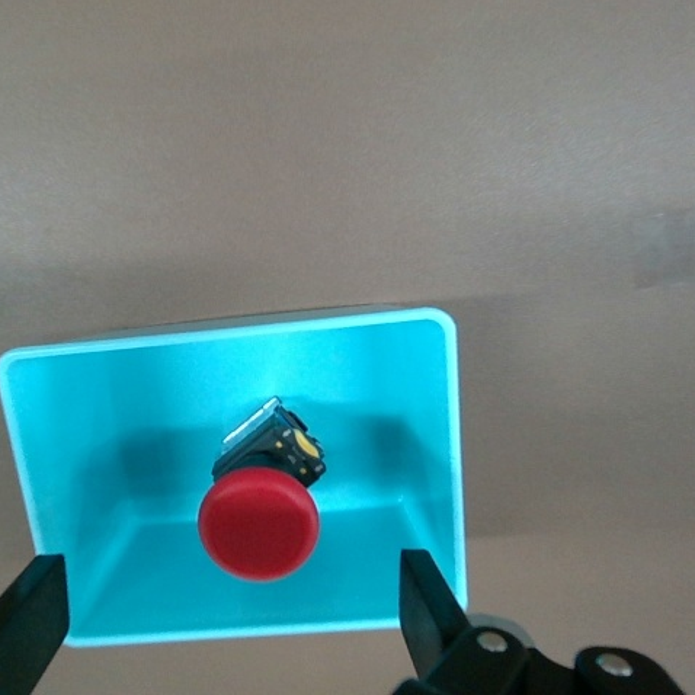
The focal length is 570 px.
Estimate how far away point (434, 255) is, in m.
0.231
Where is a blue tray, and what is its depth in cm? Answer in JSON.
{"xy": [119, 419], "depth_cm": 25.0}
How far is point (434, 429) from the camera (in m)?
0.195
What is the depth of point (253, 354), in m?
0.242
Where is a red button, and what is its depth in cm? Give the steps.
Pixel: (259, 516)
Edge pixels: (198, 523), (317, 523)
Size in pixels = 317 - 198 = 119 px
Actual size: about 3.7 cm
Distance from the camera = focal length * actual size / size in pixels = 570 * 3.7 / 119 = 17.7 cm
